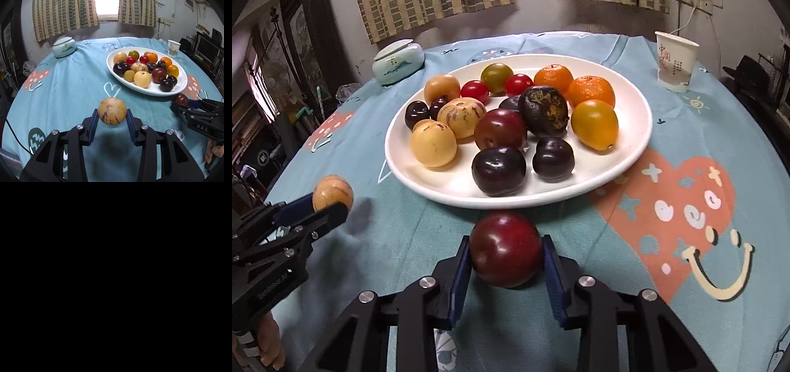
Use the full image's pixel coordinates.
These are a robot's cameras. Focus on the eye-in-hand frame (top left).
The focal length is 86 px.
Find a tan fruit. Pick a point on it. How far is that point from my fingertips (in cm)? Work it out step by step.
Where the fingertips would meet: at (111, 111), depth ~ 13.1 cm
Tan fruit: at (112, 111), depth ~ 10.6 cm
Forward = object depth - fingertip depth = 10.6 - 13.1 = -2.5 cm
Right of the fingertips ~ 0.1 cm
Down from the fingertips ~ -0.7 cm
Straight-line distance = sqrt(forward**2 + right**2 + down**2) = sqrt((-2.5)**2 + 0.1**2 + (-0.7)**2) = 2.6 cm
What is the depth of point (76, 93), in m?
0.195
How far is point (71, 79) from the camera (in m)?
0.234
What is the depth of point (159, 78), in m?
0.186
